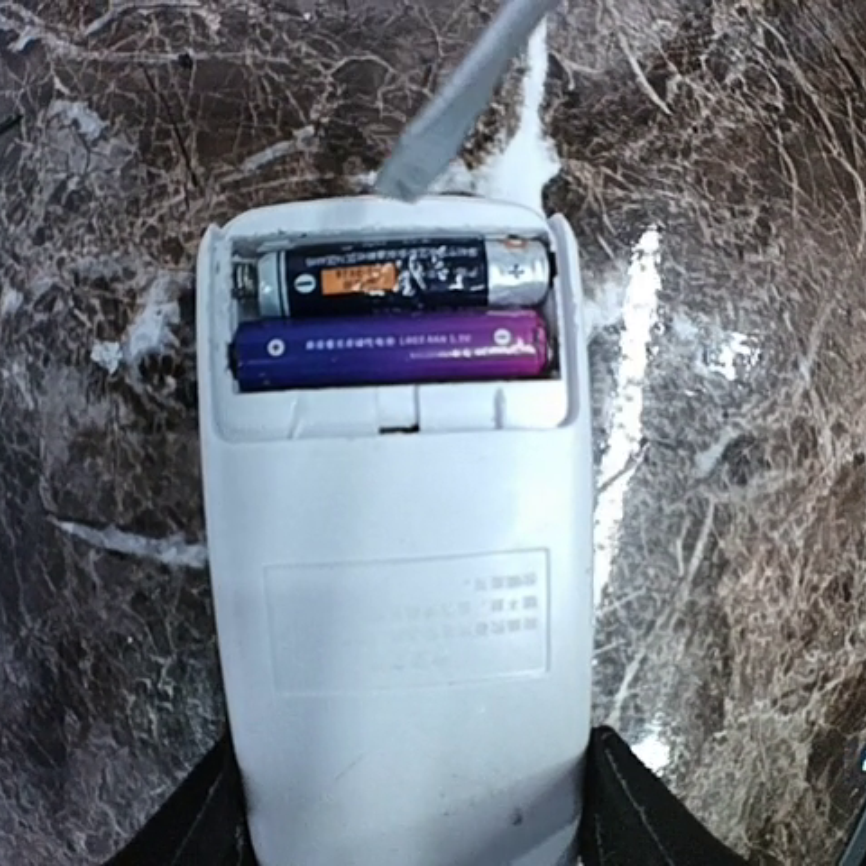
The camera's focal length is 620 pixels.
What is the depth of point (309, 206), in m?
0.081
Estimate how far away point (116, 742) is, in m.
0.097
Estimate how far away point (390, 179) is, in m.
0.095
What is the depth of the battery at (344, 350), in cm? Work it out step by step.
Actual span: about 4.3 cm
Opposite edges: (229, 356), (546, 341)
Span in the image = sqrt((546 - 229)^2 + (356 - 341)^2) = 317 px
Distance = focal length * actual span / span in the image = 620 * 4.3 / 317 = 8.4 cm
